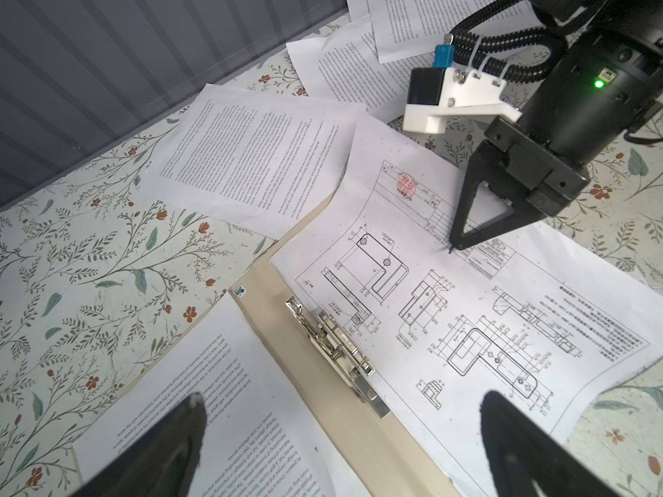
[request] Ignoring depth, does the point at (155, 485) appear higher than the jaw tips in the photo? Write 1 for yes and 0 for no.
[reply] 0
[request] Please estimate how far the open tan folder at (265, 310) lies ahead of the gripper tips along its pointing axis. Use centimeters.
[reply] 18.4 centimeters
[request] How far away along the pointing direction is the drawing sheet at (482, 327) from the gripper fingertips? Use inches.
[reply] 5.5 inches
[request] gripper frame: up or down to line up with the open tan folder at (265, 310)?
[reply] down
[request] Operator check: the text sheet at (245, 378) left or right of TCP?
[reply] left
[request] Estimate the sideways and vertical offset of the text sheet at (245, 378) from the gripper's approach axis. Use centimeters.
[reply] 9.6 centimeters to the left / 15.0 centimeters down
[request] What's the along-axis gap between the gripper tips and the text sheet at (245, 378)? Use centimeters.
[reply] 13.8 centimeters
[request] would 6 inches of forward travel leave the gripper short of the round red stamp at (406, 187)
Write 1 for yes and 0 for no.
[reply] 1
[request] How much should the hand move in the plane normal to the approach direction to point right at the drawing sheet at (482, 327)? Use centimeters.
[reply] 13.3 centimeters to the right / 9.0 centimeters down
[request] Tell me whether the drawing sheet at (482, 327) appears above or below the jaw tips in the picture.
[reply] above
